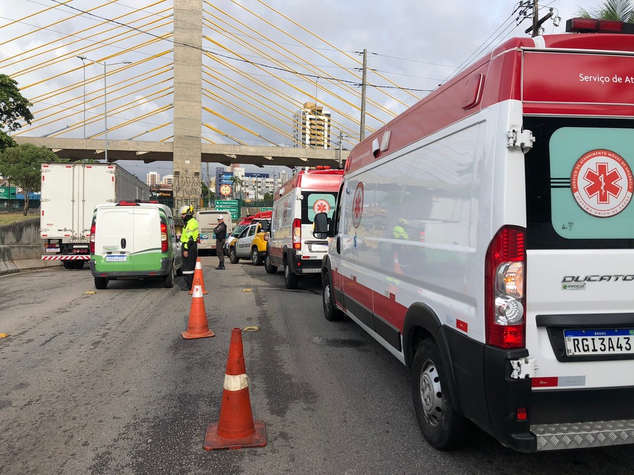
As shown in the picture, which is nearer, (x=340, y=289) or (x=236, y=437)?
(x=236, y=437)

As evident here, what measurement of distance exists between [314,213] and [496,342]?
26.9ft

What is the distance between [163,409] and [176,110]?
40.0 metres

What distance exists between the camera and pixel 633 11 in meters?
10.5

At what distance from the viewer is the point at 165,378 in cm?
498

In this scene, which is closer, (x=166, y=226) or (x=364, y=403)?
(x=364, y=403)

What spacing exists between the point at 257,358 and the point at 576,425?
368cm

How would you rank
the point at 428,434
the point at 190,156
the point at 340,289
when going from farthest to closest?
the point at 190,156 > the point at 340,289 > the point at 428,434

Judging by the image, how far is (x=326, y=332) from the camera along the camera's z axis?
703 cm

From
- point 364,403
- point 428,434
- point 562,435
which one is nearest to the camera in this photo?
point 562,435

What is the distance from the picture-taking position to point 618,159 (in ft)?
9.16

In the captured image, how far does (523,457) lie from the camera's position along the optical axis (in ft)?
11.1

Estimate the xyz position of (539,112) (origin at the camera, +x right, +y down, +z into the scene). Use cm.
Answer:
(123, -69, 272)

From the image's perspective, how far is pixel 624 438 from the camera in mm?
2689

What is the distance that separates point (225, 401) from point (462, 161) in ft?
7.65

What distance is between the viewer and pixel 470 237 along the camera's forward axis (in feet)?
9.56

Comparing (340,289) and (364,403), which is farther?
(340,289)

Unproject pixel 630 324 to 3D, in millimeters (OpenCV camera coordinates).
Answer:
(1772, 490, 2777)

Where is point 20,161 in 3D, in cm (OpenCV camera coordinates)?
(-2234, -575, 3700)

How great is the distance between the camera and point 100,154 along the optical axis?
149 feet

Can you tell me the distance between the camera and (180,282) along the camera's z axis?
42.2 feet

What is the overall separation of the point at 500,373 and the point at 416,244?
4.42 feet

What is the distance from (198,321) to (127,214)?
526 centimetres
